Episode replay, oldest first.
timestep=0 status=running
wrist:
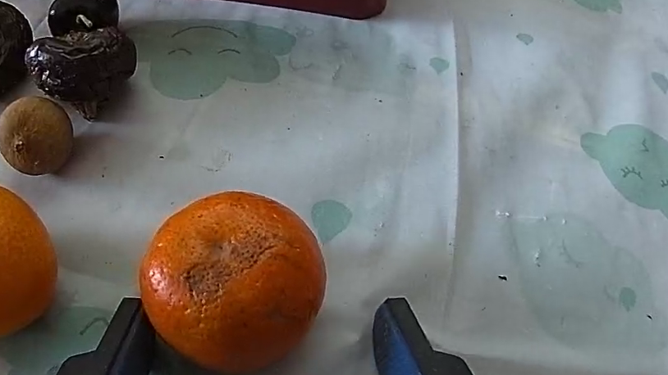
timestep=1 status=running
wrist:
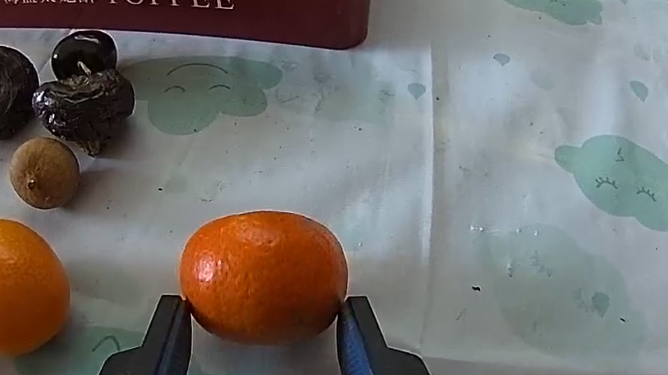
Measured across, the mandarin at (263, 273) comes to 40 millimetres.
